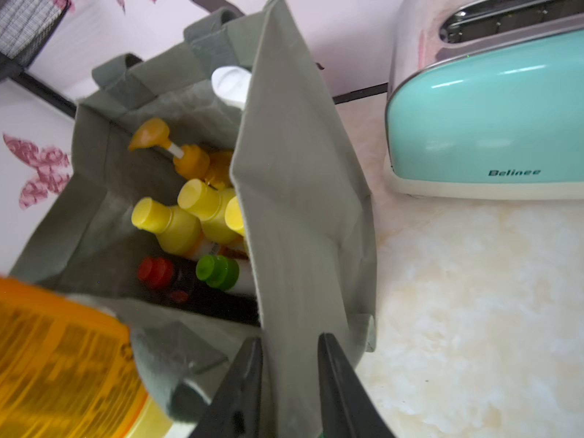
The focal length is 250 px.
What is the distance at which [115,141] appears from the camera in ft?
0.85

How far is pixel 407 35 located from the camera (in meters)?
0.26

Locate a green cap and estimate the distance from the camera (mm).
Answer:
(217,271), 237 mm

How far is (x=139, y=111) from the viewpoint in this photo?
0.25 metres

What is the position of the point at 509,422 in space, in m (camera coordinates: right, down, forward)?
(0.217, 0.189, 0.254)

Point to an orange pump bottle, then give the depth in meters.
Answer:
(191, 159), 0.254 meters

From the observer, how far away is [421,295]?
32.2cm

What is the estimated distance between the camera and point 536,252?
11.30 inches

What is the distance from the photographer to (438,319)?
0.31m

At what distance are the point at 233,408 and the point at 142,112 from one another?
27.3 cm

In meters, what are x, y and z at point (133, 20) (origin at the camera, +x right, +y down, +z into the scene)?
(-0.307, -0.358, 0.459)

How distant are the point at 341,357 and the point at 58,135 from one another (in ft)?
3.11

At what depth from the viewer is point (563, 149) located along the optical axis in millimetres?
228

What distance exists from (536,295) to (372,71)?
419mm

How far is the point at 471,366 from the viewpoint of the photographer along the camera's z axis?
0.28 m

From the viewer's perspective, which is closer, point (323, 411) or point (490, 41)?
point (323, 411)

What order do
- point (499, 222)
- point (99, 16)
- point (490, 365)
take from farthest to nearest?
point (99, 16) → point (499, 222) → point (490, 365)

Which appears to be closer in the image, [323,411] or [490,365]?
[323,411]

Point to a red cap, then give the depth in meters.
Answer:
[155, 271], 0.262 meters

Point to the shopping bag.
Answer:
(290, 181)

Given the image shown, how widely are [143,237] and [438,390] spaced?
1.209 feet
